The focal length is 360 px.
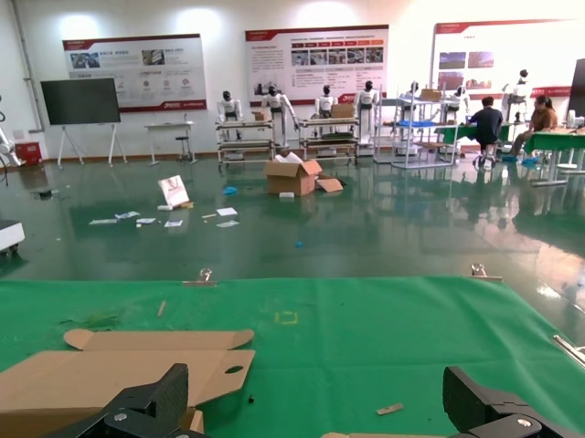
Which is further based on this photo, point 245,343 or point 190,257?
point 190,257

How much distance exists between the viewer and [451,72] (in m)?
6.898

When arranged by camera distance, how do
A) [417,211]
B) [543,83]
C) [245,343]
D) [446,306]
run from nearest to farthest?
1. [245,343]
2. [446,306]
3. [417,211]
4. [543,83]

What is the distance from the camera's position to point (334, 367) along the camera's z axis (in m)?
0.505

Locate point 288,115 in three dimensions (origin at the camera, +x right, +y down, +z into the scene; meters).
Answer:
(-0.121, -2.105, 7.111)

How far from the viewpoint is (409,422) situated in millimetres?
412

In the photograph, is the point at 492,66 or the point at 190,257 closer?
the point at 190,257

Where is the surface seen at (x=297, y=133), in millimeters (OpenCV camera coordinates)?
(60, -1745, 7129)

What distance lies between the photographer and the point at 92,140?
23.721ft

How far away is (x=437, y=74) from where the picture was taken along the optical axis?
6940mm

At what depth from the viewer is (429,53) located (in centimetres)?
699.2

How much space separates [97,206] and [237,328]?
445.7 cm

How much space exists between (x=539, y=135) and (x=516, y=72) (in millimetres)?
3240

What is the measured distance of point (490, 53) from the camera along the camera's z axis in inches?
263.14

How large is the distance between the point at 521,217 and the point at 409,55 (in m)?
4.509

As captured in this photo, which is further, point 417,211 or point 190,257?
point 417,211

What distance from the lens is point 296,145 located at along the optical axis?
720.9cm

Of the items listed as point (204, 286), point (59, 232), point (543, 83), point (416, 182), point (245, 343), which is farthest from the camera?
point (543, 83)

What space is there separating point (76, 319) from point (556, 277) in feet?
10.145

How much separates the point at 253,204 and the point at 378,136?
3.605 metres

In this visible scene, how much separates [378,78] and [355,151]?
1720 mm

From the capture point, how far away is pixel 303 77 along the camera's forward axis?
7.155 m

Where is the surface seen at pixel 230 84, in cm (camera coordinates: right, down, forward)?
(-127.7, -275.1, 716.4)
